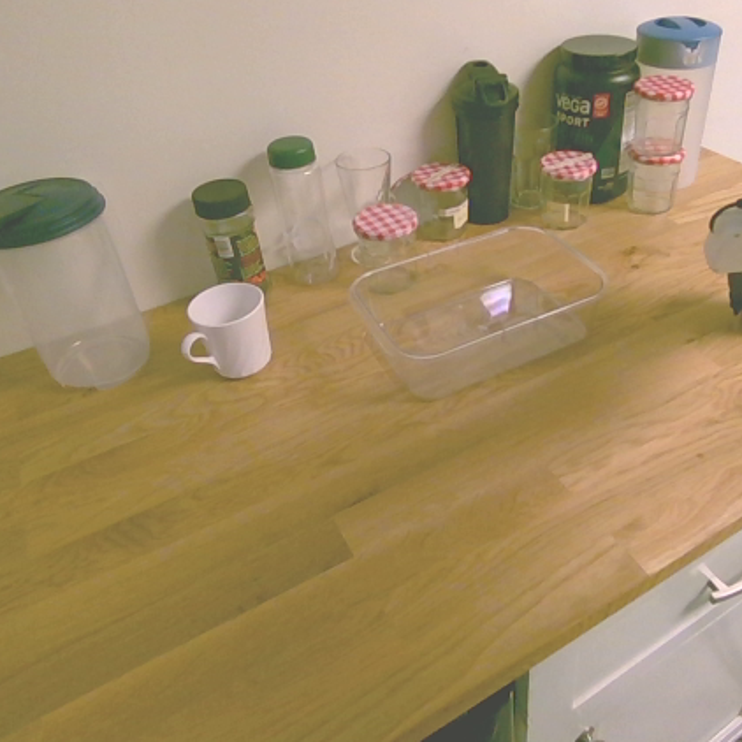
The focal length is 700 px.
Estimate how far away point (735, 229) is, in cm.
68.7
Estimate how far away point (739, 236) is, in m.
0.694
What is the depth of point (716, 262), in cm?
72.8
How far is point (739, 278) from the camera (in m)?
0.763
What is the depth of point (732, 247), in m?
0.708
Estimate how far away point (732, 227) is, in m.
0.689
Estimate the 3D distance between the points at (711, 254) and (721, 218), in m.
0.045
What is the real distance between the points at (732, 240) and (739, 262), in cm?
4.2
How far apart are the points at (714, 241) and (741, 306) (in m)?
0.129
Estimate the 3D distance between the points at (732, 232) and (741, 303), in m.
0.140
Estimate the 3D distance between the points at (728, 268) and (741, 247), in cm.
3.3
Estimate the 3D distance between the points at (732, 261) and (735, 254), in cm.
1.1
